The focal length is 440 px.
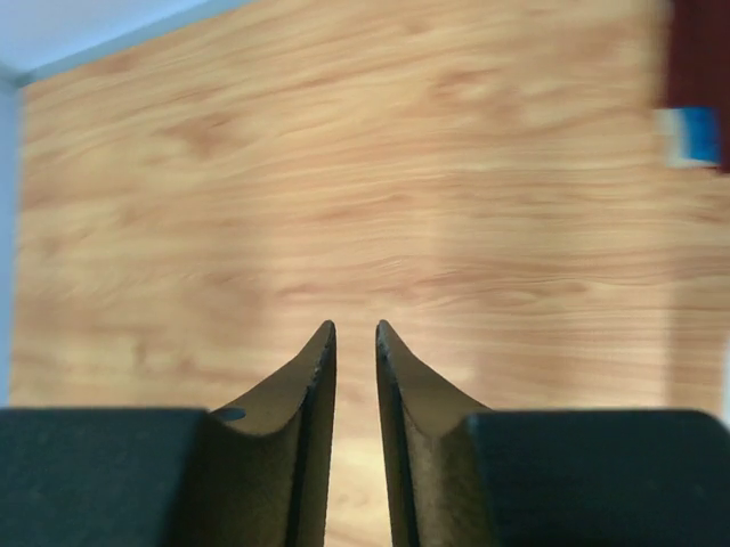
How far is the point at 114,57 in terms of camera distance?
630 millimetres

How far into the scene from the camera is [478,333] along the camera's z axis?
0.377 metres

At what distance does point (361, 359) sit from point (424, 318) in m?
0.077

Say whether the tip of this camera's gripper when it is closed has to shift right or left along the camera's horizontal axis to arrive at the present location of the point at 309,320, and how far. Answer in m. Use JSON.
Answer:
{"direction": "left", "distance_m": 0.051}

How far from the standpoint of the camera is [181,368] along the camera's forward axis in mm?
537

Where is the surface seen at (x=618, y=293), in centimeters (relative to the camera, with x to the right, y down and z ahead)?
(19.5, 1.7, 33.0)

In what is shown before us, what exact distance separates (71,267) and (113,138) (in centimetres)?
20.3

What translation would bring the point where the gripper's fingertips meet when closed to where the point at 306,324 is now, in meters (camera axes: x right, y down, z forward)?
(-0.054, 0.034, 0.309)

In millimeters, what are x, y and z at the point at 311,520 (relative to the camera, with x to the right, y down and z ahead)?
(-8, 42, 73)

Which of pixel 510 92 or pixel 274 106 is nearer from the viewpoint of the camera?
pixel 510 92

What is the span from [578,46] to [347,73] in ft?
0.700

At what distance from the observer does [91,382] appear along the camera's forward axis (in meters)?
0.619

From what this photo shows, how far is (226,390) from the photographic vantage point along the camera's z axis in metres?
0.504

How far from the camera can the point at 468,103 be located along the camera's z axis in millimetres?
389

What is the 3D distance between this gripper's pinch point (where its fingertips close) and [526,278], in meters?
0.253

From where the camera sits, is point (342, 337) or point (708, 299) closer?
point (708, 299)

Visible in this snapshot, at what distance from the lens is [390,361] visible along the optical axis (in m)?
0.105

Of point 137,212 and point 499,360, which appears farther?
point 137,212

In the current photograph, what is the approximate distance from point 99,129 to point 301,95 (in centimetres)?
35.8

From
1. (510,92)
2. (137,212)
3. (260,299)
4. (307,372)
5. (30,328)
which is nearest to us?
(307,372)

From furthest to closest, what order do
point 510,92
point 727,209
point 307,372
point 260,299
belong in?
point 260,299 > point 510,92 > point 727,209 > point 307,372

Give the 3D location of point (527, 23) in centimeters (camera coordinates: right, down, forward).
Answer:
(14.1, -20.9, 36.8)

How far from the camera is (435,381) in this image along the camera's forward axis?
0.306 feet

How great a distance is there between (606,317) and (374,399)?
0.695 feet

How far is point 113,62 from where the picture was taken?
0.631m

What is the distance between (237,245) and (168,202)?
0.134 meters

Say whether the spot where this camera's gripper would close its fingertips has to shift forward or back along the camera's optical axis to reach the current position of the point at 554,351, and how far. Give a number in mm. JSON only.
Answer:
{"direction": "forward", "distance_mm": 200}
